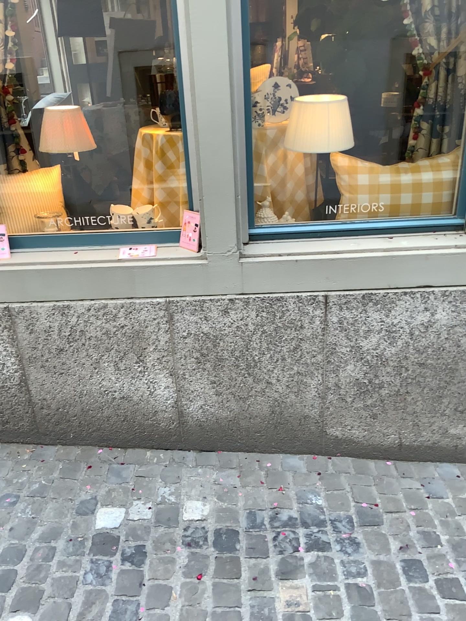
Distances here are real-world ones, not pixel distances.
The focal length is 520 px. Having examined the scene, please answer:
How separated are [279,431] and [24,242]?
1.33 metres

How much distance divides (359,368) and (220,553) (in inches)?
34.8

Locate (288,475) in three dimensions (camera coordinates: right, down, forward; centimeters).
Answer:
(24, 72, 216)

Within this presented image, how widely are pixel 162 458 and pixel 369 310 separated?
1.07 meters

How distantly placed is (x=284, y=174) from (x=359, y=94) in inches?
41.0

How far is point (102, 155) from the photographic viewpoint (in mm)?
3449

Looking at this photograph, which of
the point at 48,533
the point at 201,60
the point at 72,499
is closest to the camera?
the point at 201,60

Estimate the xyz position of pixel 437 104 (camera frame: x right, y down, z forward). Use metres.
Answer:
(0.83, -0.80, 2.08)

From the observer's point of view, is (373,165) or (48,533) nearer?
(48,533)

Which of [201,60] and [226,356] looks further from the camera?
[226,356]

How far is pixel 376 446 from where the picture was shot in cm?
227

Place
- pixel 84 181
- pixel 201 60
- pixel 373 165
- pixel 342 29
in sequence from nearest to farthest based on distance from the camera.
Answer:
pixel 201 60 < pixel 373 165 < pixel 342 29 < pixel 84 181

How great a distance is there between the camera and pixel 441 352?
2.07 metres

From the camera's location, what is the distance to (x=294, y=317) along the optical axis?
203 centimetres

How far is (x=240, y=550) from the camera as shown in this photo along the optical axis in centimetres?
181

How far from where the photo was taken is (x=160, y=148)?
223 centimetres

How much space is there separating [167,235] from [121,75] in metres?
1.69

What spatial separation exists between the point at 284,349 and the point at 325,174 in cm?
92

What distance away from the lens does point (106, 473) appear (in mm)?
2121

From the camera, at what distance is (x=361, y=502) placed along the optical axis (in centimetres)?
204

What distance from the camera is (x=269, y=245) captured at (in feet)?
6.57

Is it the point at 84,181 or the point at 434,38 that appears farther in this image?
the point at 84,181

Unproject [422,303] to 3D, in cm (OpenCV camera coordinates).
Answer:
(74, 0, 200)
